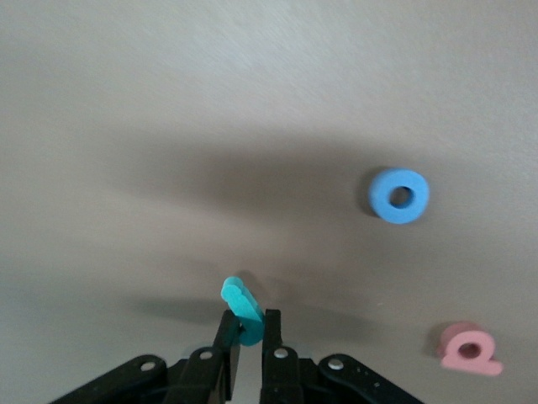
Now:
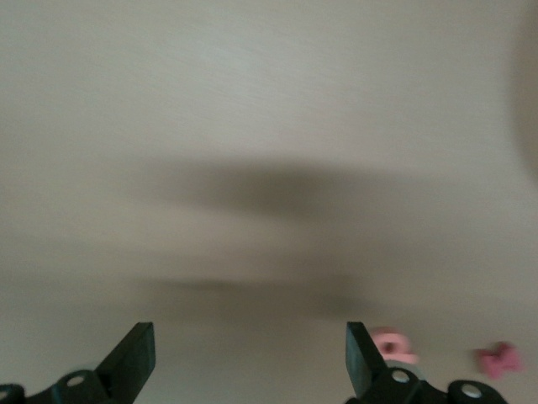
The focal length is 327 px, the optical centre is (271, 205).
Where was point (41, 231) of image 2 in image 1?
[10, 141]
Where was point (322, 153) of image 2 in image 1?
[428, 59]
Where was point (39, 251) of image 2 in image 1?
[6, 169]
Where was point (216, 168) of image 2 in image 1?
[267, 68]
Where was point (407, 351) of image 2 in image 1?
[491, 356]
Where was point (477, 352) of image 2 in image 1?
out of view
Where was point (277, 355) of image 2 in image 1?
[319, 343]
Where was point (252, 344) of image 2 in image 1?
[287, 326]
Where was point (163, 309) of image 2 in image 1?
[172, 267]
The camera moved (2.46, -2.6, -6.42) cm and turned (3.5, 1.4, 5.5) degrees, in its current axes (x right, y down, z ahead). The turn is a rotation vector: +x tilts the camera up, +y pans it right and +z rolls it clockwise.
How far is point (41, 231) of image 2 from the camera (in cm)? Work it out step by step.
Match in image 1: (10, 141)
Lens distortion: small
Corrected for the turn = (10, 141) rotated by (-3.5, -1.4, -5.5) degrees = (-5, 186)
Parallax in x = -5 - 41 = -46 px
Pixels from centre = -5 - 271 = -276 px
Depth = (focal length * move right - pixels from centre * move ahead) / parallax = (327 * 2.46 - (-276) * (-6.42)) / (-46) = (804.42 - 1771.92) / (-46) = -967.5 / (-46) = 21.0 cm
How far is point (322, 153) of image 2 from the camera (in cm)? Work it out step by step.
Match in image 1: (428, 59)
Lens distortion: small
Corrected for the turn = (428, 59) rotated by (-3.5, -1.4, -5.5) degrees = (401, 70)
Parallax in y = 70 - 153 = -83 px
Pixels from centre = 70 - 205 = -135 px
Depth = (focal length * move down - pixels from centre * move ahead) / parallax = (327 * (-2.6) - (-135) * (-6.42)) / (-83) = (-850.2 - 866.7) / (-83) = -1716.9 / (-83) = 20.7 cm
